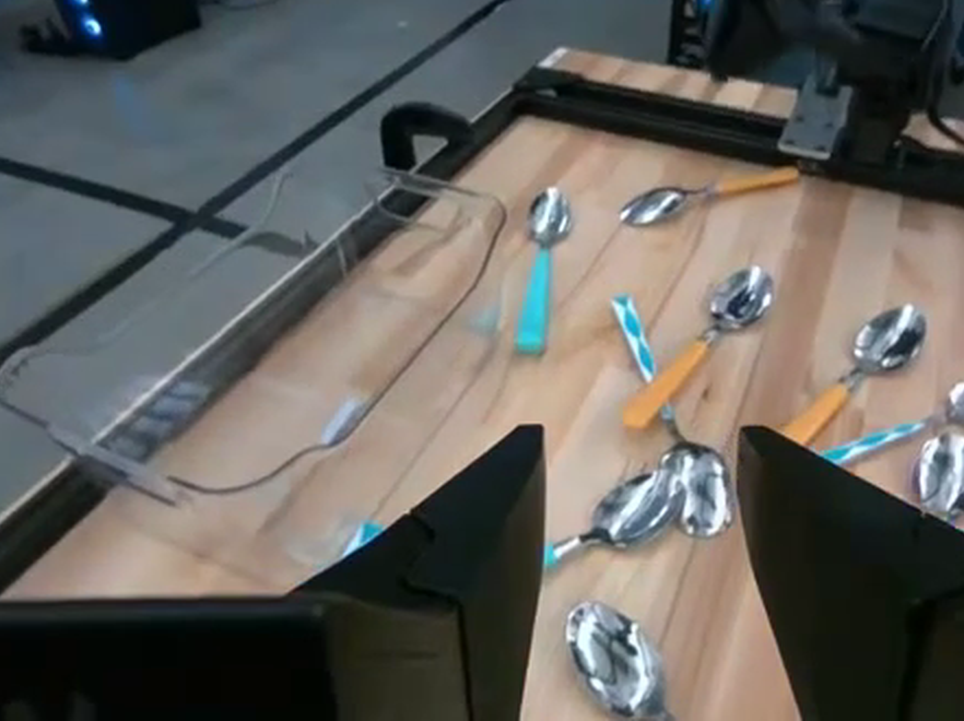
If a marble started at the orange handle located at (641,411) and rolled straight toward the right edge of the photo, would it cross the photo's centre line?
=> no
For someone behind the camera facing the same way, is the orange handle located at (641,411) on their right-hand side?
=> yes
